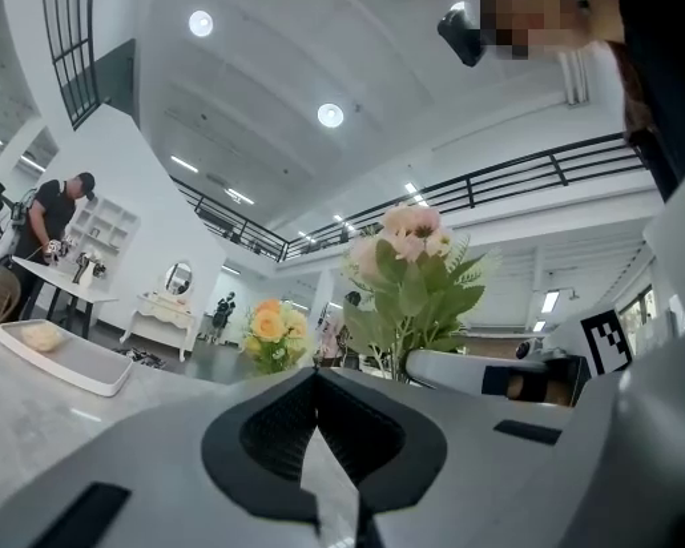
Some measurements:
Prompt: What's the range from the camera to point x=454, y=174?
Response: Roughly 368 cm

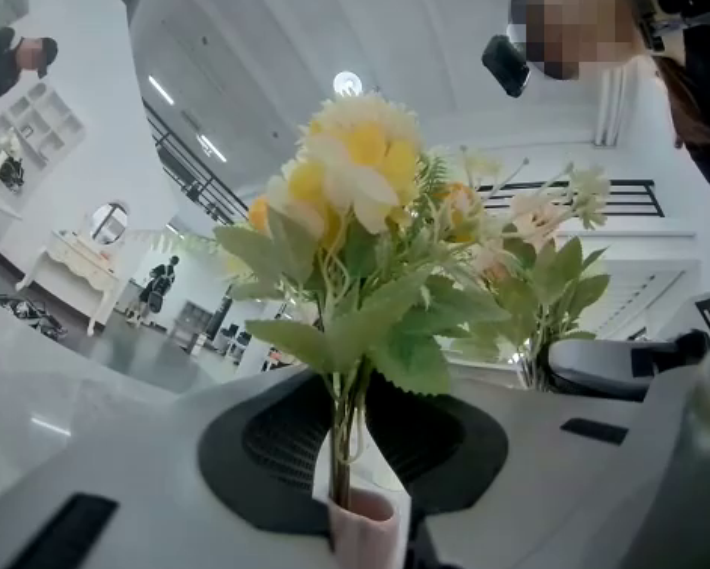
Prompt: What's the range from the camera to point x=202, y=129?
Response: Roughly 403 cm

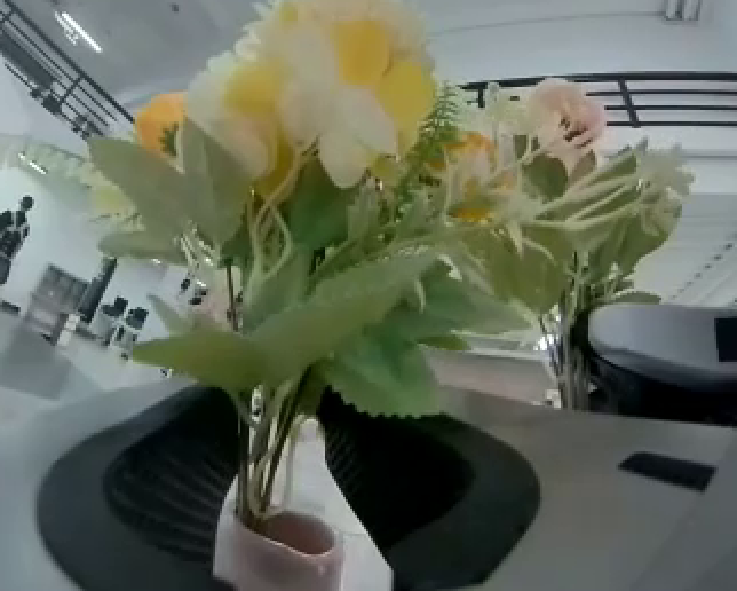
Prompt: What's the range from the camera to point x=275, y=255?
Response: Roughly 9 cm

